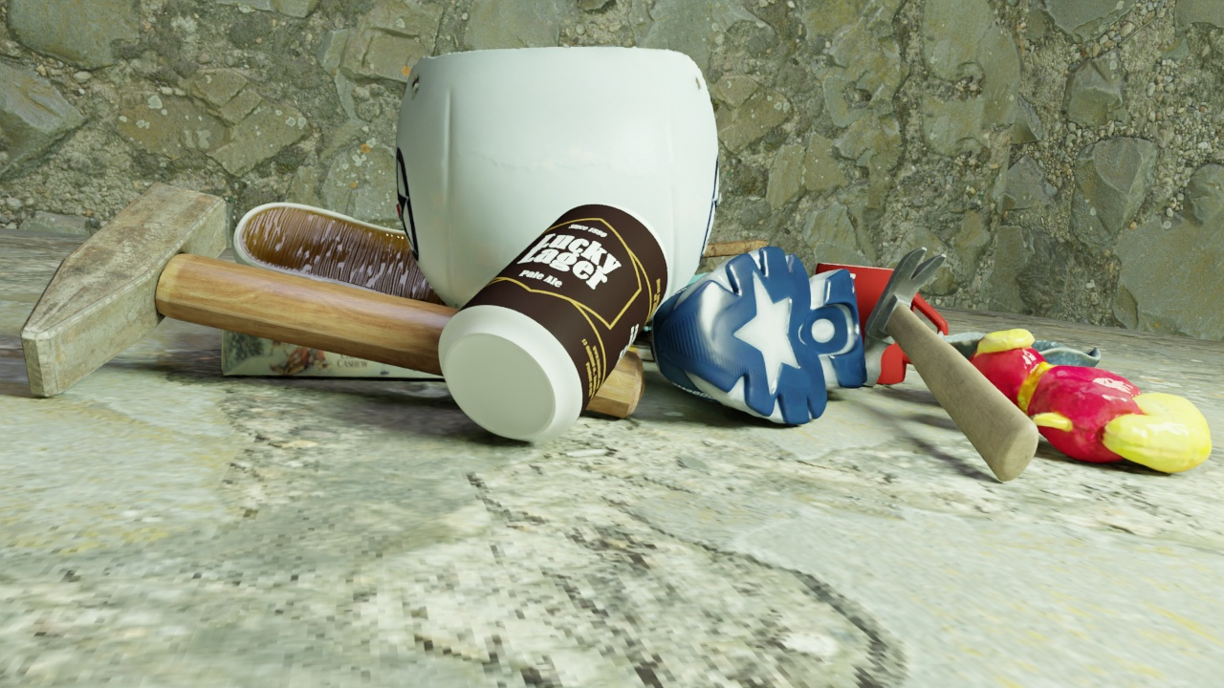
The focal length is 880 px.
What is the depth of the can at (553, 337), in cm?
42.6
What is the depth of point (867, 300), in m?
0.72
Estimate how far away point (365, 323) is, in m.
0.45
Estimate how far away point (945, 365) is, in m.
0.55
